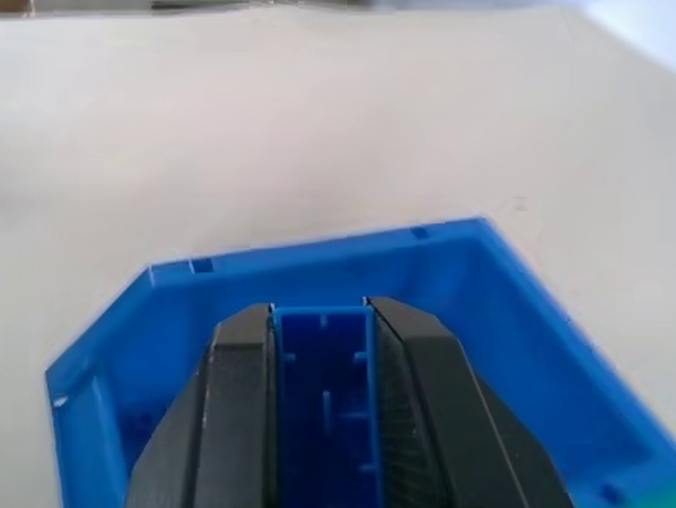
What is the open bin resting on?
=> The bin is resting on a pale, off-white surface.
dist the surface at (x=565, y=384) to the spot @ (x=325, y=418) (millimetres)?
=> Approx. 147 mm.
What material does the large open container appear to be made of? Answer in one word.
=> Plastic
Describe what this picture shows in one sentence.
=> Two black gripper fingers, with a blue ribbed shape visible between them, reach over an open blue bin on a pale surface.
